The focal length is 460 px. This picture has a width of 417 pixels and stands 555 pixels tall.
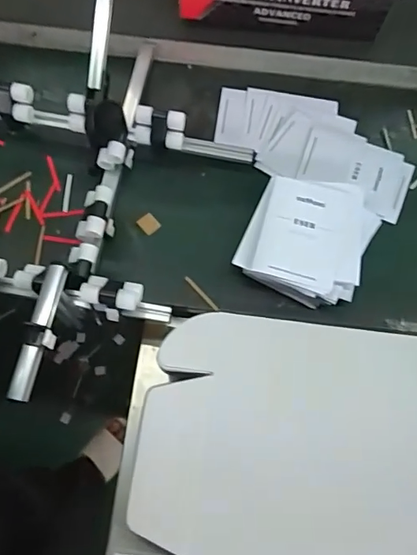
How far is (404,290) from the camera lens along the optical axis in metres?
0.60

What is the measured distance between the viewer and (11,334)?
4.318 feet

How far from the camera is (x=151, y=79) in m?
0.71

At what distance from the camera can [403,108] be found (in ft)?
2.17

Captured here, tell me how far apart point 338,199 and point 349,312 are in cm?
14.4

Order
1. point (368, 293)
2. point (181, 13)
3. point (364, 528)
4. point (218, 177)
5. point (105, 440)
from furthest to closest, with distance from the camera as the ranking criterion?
point (105, 440) > point (181, 13) > point (218, 177) > point (368, 293) > point (364, 528)

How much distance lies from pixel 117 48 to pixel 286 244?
1.357 ft

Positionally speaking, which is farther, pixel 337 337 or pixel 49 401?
pixel 49 401

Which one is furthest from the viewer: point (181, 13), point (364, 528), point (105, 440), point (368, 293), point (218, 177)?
point (105, 440)

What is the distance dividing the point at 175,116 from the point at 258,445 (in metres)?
0.42

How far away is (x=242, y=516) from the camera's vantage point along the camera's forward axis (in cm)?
52.7

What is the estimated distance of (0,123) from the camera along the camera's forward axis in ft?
2.23

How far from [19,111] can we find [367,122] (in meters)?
0.48

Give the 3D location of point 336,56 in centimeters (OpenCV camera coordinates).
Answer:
(19.0, -32.7, 69.6)

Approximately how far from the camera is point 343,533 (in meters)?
0.51

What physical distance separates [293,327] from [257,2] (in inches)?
18.28

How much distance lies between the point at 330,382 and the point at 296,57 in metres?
0.48

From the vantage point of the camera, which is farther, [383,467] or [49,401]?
[49,401]

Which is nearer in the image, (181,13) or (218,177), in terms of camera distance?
(218,177)

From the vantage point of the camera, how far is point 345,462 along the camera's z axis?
0.54 m

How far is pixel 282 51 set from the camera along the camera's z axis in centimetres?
71.0

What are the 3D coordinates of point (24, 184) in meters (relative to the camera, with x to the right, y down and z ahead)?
(-0.257, -0.129, 0.657)

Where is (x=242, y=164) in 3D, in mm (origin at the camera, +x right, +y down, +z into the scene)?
(47, -155, 638)
